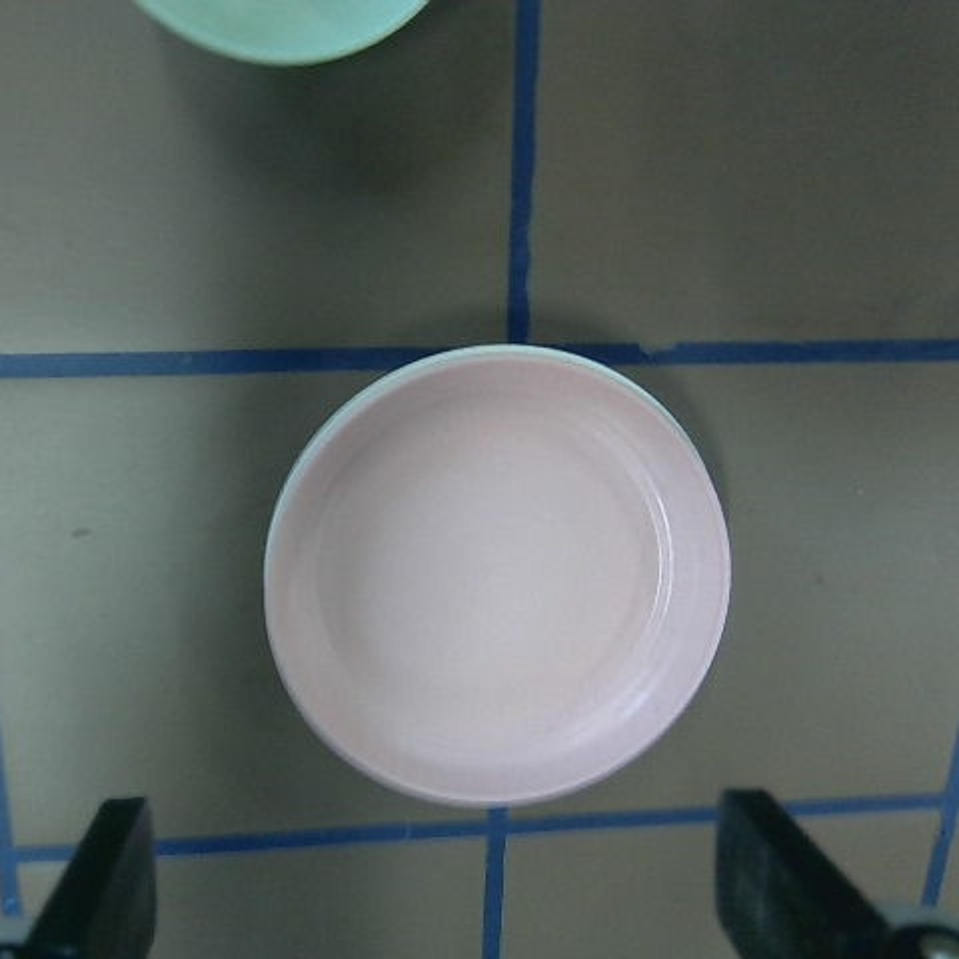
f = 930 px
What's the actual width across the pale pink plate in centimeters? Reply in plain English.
The width of the pale pink plate is 20.2 cm.
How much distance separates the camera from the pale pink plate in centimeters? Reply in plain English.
The pale pink plate lies at roughly 42.2 cm from the camera.
